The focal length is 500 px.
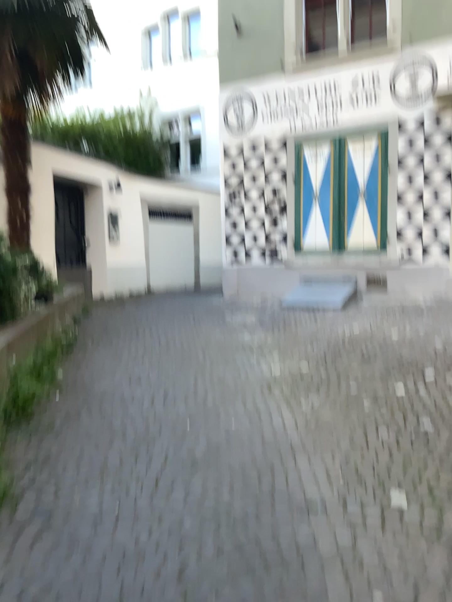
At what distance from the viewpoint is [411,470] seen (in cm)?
253

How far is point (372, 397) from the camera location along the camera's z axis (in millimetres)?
3580

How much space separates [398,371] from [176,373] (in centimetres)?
182

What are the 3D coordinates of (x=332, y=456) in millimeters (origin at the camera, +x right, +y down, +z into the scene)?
(581, 880, 2740)

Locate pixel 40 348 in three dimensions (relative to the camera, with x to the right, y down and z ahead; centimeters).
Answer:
(-153, 45, 418)

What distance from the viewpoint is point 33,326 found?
430 centimetres

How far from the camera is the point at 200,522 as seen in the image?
6.98 ft

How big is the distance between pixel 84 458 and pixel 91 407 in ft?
2.51

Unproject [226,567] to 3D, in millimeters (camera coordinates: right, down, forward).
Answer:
(4, 1009, 1866)

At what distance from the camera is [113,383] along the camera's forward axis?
154 inches

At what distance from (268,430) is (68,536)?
4.61 feet

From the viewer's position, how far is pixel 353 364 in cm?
444

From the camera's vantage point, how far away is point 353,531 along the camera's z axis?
82.0 inches

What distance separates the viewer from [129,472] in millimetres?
2510

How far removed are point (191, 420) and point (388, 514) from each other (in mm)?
1384

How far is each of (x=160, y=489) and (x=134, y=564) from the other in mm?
515

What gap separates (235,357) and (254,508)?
8.51ft

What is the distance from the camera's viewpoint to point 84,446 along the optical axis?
2771 millimetres
